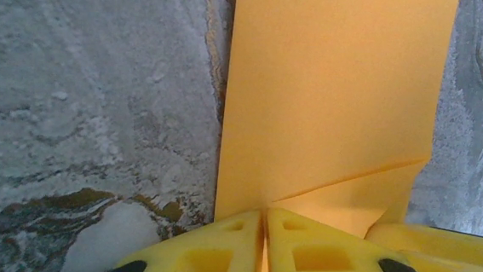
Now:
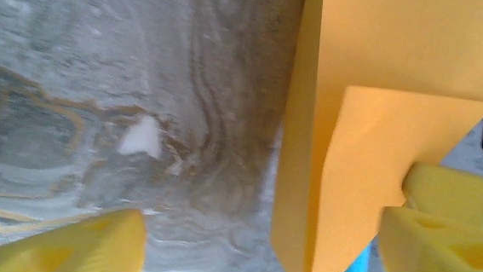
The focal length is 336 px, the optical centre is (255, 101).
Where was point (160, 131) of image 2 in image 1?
[159, 225]
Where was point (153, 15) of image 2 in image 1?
out of view
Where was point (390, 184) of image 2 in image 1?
moved
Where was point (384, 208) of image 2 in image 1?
on the gripper
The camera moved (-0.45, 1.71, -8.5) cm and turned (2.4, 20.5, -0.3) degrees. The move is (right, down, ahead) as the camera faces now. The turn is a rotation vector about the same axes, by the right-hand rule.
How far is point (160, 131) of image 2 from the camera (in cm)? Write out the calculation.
In image 1: (159, 225)
Lens distortion: small
Corrected for the turn = (159, 225) rotated by (-2.4, -20.5, 0.3) degrees = (2, 267)
Parallax in x = 2 - 160 = -158 px
Pixels from centre = 2 - 255 = -253 px
Depth = (focal length * move right - pixels from centre * move ahead) / parallax = (336 * (-0.45) - (-253) * (-8.5)) / (-158) = (-151.2 - 2150.5) / (-158) = -2301.7 / (-158) = 14.6 cm
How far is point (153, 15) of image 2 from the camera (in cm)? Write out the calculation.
In image 1: out of view, so can't triangulate
Depth by eye ≈ 12.8 cm
